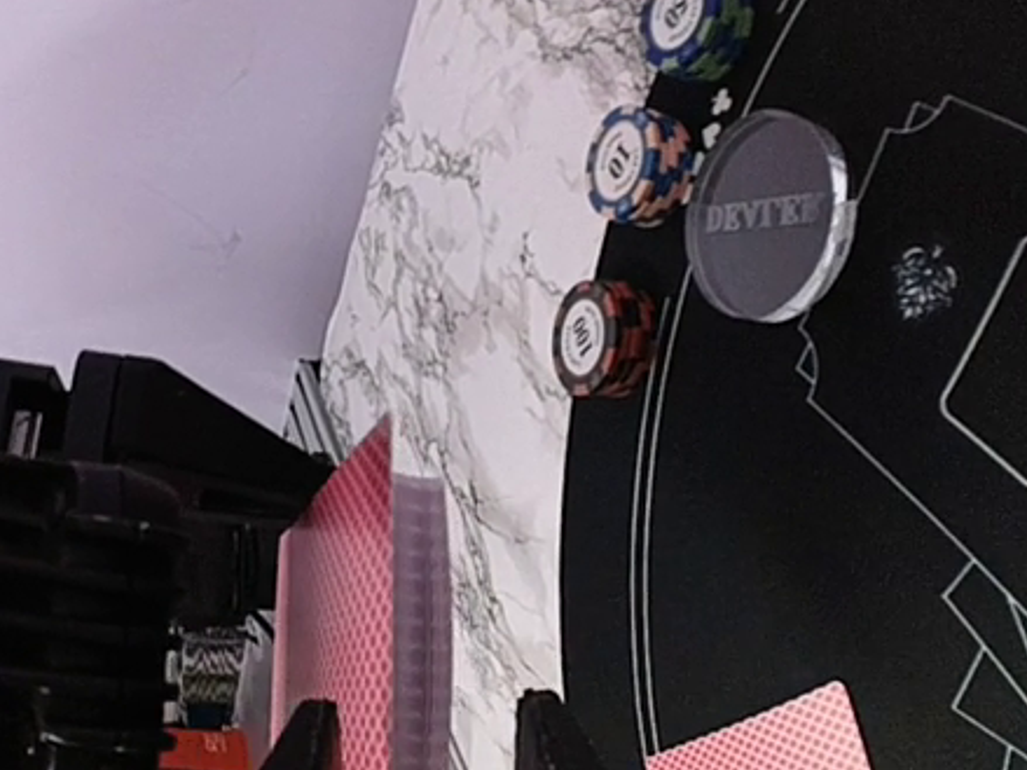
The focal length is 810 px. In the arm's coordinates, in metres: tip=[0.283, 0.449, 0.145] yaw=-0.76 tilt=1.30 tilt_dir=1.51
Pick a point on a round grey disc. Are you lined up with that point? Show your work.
Round grey disc: at (770, 218)
Where the gripper would land if it went straight down: (429, 733)
Error right in the image ≈ -0.031 m, ignoring height (the point only appears right of the landing spot because of the viewpoint)
Error up in the image ≈ 0.117 m
Image right, in the arm's axes = (cos(yaw), sin(yaw)) = (cos(-0.76), sin(-0.76)) = (0.725, -0.689)
Image up, in the arm's axes = (-sin(yaw), cos(yaw)) = (0.689, 0.725)
Move = error right × image right + error up × image up = -0.031 × (0.725, -0.689) + 0.117 × (0.689, 0.725) = (0.058, 0.106) m
New position = tip + move = (0.283, 0.449) + (0.058, 0.106) = (0.341, 0.555) m
Length of the move = √(0.058² + 0.106²) = 0.121 m
Lined up (within 0.02 m)? 0.121 ≥ 0.02, so no
